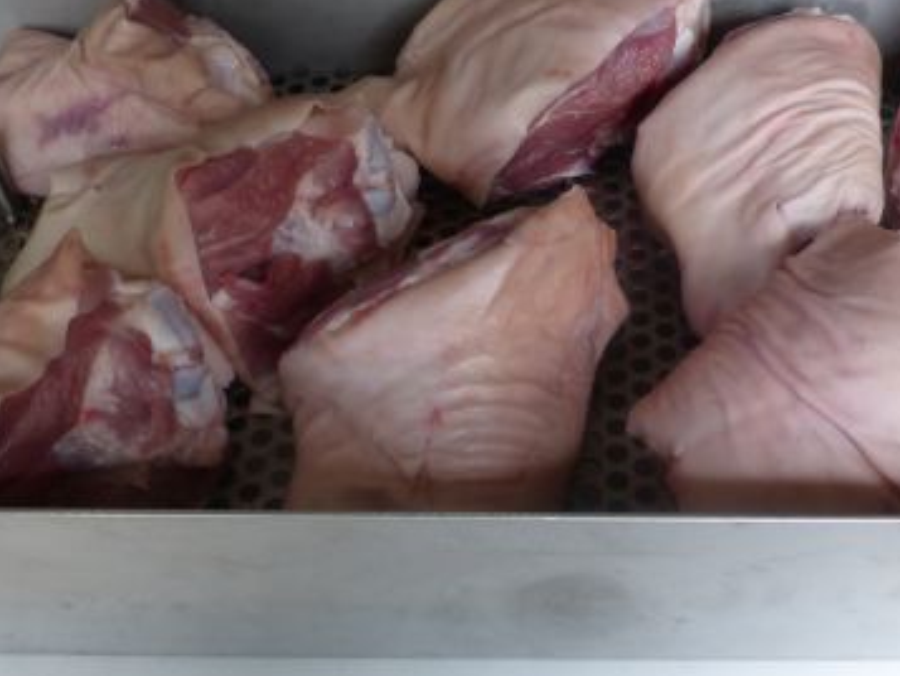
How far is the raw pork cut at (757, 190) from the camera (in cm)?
60.1
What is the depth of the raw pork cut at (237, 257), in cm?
62.5
